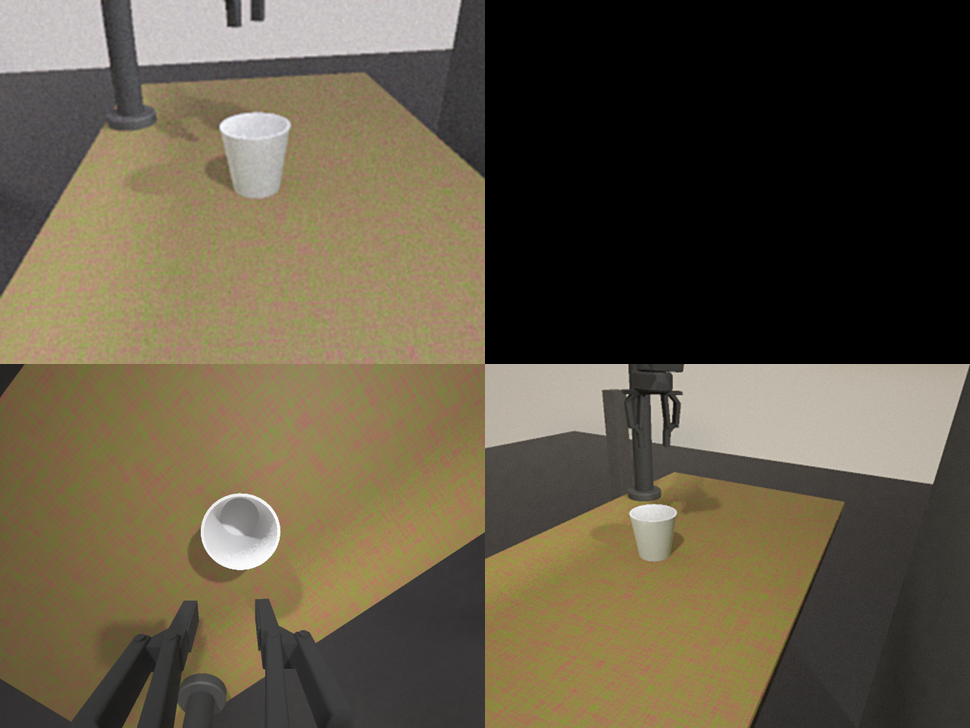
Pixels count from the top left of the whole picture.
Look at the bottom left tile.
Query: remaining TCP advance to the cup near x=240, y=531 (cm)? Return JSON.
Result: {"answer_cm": 20.1}
